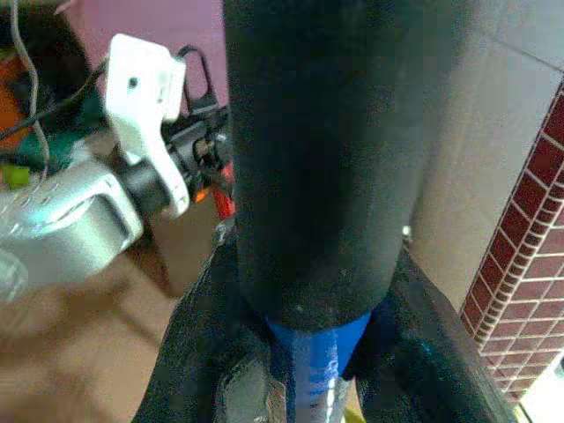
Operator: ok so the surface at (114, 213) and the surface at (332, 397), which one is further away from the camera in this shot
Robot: The surface at (114, 213)
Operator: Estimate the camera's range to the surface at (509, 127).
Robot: 50.2 centimetres
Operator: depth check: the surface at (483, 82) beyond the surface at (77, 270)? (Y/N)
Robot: Y
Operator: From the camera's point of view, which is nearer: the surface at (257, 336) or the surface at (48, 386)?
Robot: The surface at (257, 336)
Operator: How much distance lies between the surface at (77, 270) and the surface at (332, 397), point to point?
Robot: 21.1 centimetres
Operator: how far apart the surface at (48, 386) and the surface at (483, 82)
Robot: 111.4 centimetres
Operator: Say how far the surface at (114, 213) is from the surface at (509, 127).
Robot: 52.1 centimetres
